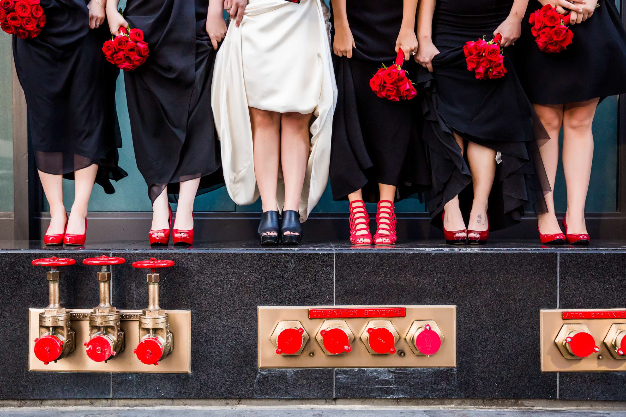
Could you tell me the width of the red rose bouquet at (393, 81)?
[A] 18 cm [B] 11 cm
[A] 18 cm

Estimate which is larger: the gold mounting plate at (357, 347) or the red sign plate at (355, 312).
[A] the red sign plate [B] the gold mounting plate
[B] the gold mounting plate

Please tell me whether the gold mounting plate at (357, 347) or the red high heel shoe at (358, 222) is farther from the camera.
[A] the red high heel shoe [B] the gold mounting plate
[A] the red high heel shoe

Before I pick it up, is the red high heel shoe at (358, 222) wider than 10 cm?
[A] Yes [B] No
[B] No

What's the red caged heel sandal at (385, 223)'s width?
[A] 84 cm [B] 9 cm [C] 19 cm [D] 40 cm
[B] 9 cm

What's the depth to the red sign plate at (355, 312)?
[A] 258 cm [B] 422 cm [C] 1127 cm [D] 690 cm
[A] 258 cm

